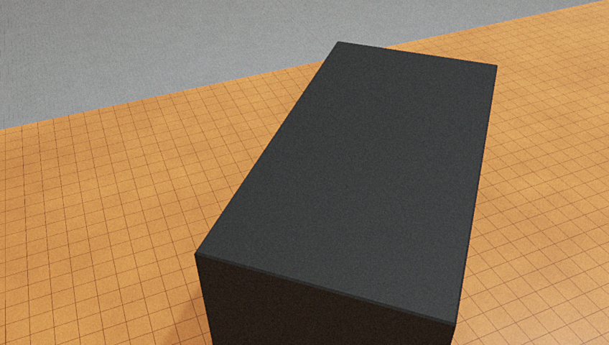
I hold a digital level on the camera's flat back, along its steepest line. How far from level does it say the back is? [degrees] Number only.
50
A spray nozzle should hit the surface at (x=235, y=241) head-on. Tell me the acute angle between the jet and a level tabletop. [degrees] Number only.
90
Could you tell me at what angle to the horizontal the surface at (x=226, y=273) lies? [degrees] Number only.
90
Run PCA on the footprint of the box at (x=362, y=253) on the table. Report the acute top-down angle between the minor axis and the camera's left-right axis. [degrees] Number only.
20
